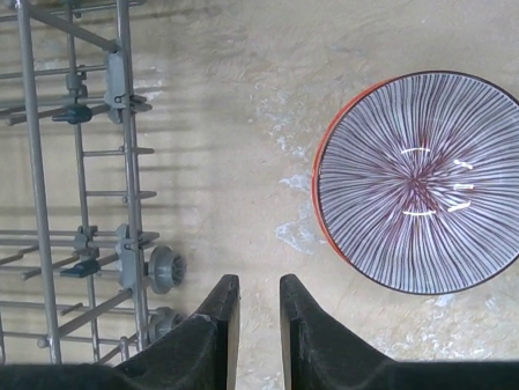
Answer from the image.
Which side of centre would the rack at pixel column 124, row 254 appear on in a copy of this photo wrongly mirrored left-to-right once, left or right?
right

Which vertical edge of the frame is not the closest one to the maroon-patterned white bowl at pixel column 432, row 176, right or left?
left

